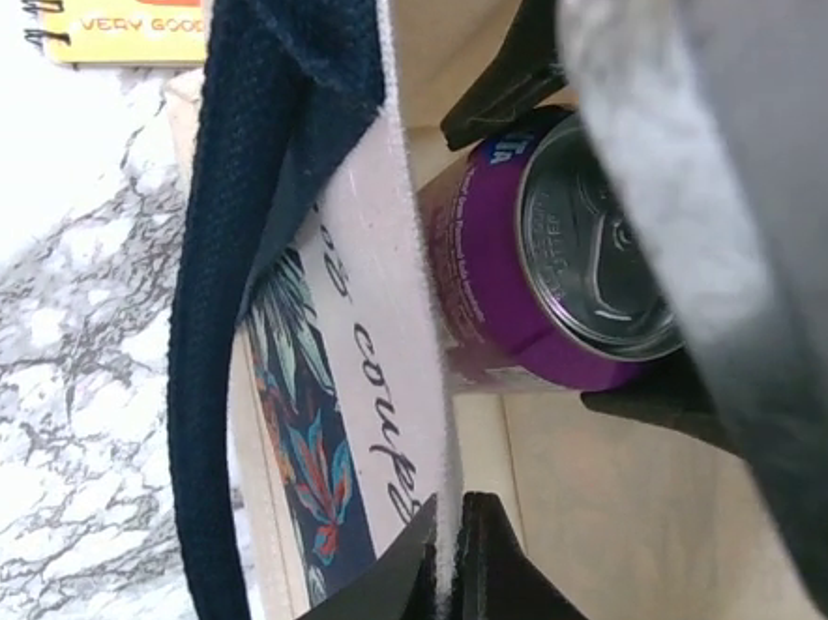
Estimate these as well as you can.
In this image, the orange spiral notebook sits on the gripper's left.
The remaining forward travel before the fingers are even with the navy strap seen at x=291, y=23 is 2 cm.
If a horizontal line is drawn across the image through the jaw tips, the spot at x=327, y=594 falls below it.
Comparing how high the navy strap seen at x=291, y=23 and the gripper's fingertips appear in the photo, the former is higher.
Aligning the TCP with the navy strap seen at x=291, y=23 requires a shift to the left.
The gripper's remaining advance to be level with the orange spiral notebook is 23 cm.
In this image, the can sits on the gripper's right.
